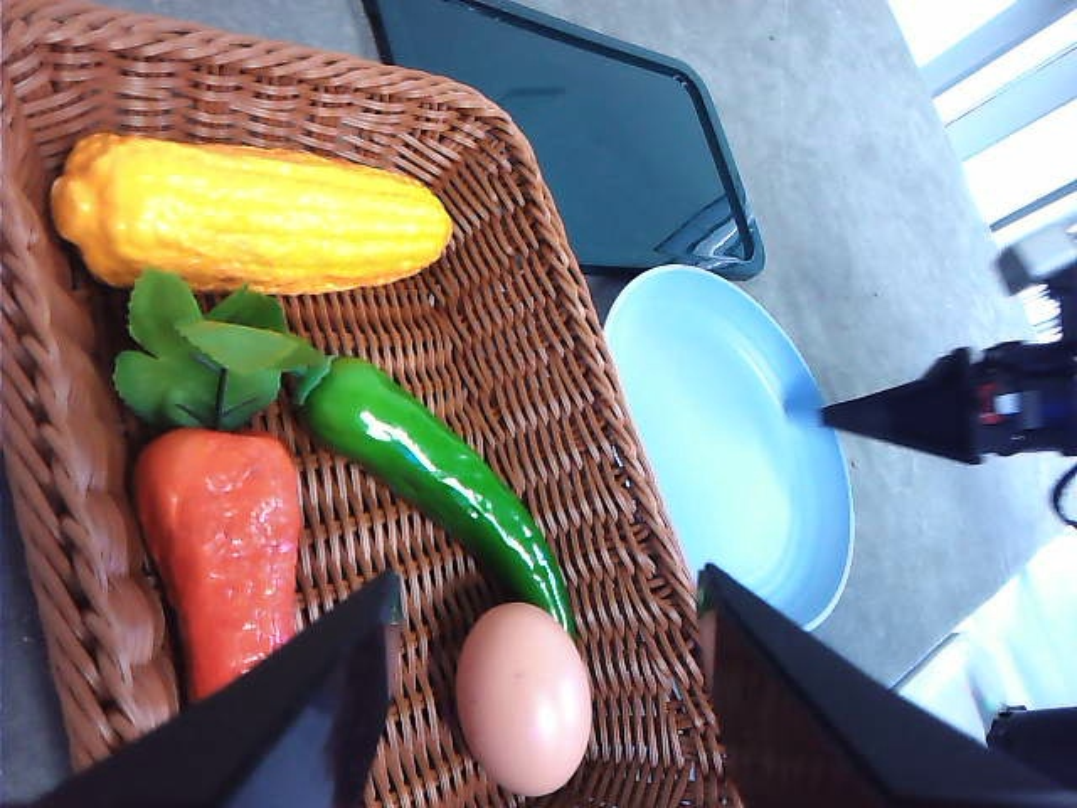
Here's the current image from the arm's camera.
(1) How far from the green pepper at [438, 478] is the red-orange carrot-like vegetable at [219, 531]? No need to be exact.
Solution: About 7 cm.
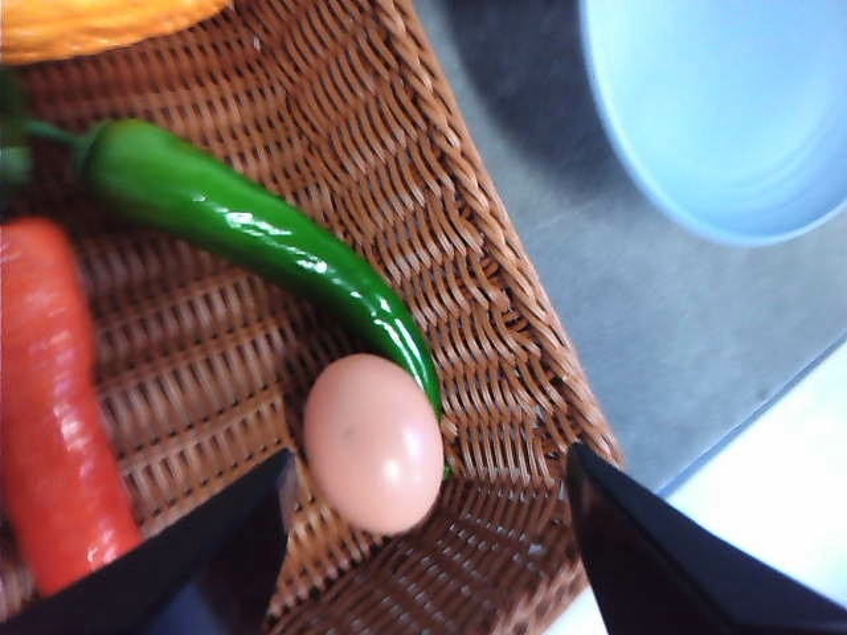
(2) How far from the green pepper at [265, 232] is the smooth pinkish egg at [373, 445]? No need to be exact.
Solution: About 8 cm.
